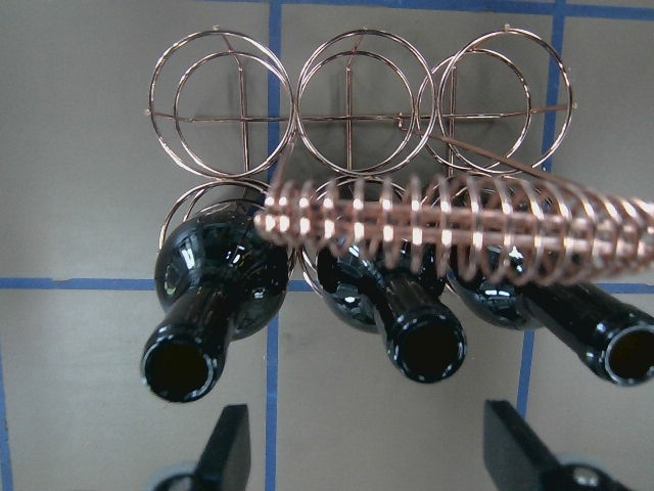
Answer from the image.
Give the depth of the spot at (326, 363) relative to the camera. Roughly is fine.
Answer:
431 mm.
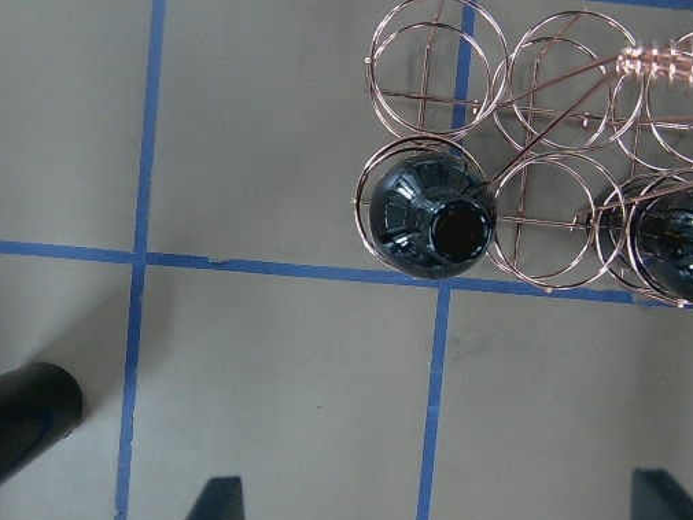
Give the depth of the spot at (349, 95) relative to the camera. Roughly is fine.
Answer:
501 mm.
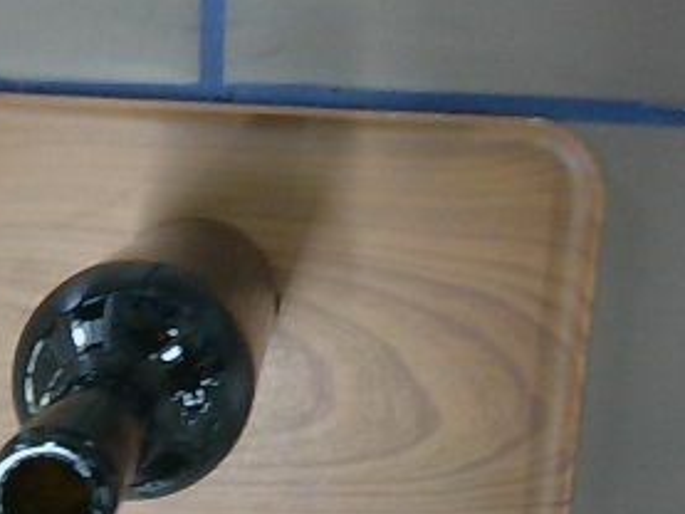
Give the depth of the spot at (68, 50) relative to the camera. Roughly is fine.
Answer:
474 mm.
